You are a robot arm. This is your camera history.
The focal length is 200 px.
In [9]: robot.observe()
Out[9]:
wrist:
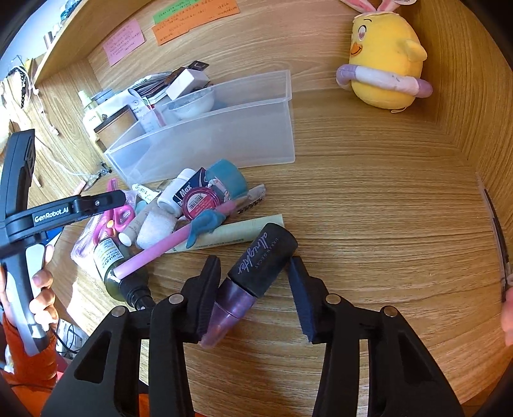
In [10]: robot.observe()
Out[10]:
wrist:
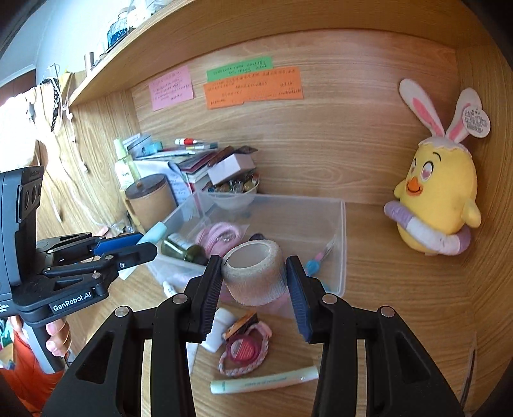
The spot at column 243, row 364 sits 16 centimeters from the camera.
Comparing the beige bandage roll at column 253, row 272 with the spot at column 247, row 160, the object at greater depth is the spot at column 247, row 160.
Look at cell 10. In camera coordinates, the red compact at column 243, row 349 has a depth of 17 centimeters.
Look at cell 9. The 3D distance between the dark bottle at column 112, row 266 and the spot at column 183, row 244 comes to 6 centimeters.
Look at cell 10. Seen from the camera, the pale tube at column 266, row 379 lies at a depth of 14 centimeters.
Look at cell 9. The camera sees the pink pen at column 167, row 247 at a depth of 13 centimeters.
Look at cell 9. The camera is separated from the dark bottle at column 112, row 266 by 12 centimeters.
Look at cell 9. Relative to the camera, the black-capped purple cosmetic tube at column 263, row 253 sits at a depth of 11 centimeters.
